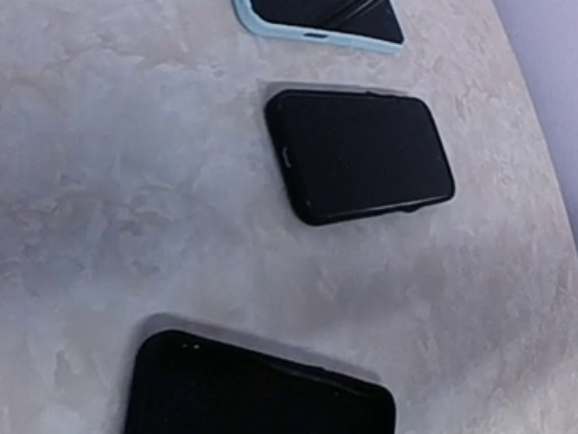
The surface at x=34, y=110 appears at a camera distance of 216 mm.
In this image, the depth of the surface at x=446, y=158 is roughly 389 mm.
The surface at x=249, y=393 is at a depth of 244 mm.
